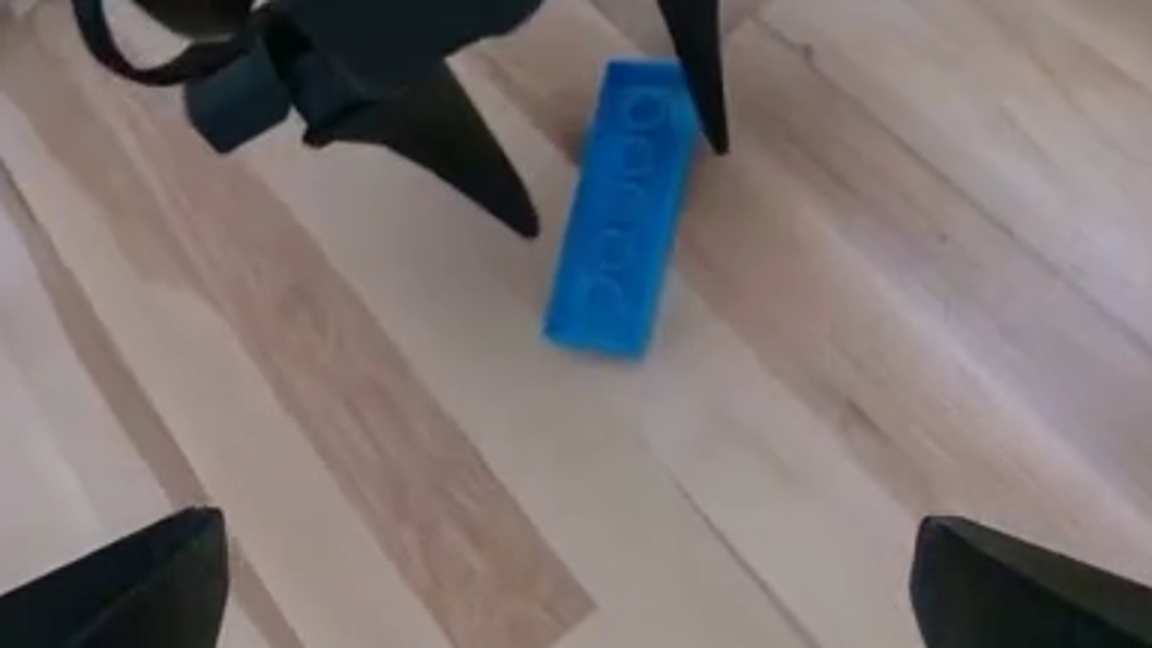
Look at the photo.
Edge to edge, how wide is the block? Report lengths in cm. Tell me briefly.
It's about 3.4 cm across.

Give the depth of the block relative to the camera. Report lengths in cm. Tell me briefly.
31.0 cm from the camera.

Please estimate the real-world length of the block, taking its longest visible dimension. Report lengths in cm. Tell me briefly.
Best guess, 9.8 cm.

